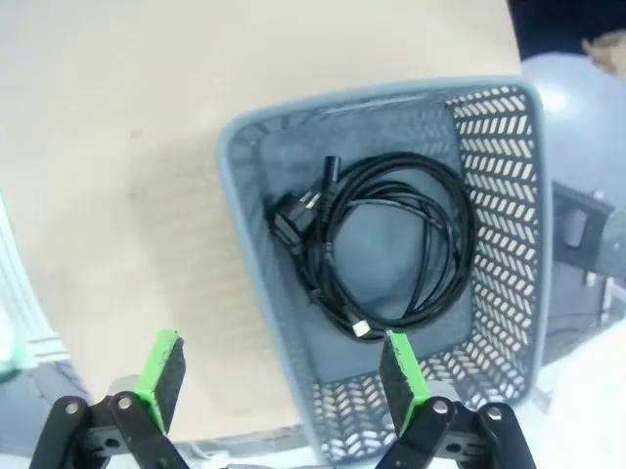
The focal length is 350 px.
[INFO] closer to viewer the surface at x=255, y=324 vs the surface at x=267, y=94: The surface at x=267, y=94
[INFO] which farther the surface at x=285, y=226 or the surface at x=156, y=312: The surface at x=156, y=312
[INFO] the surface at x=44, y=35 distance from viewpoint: 245 mm
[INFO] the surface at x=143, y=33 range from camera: 265 mm
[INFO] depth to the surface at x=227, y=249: 338 mm
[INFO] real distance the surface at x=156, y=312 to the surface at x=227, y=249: 108 mm
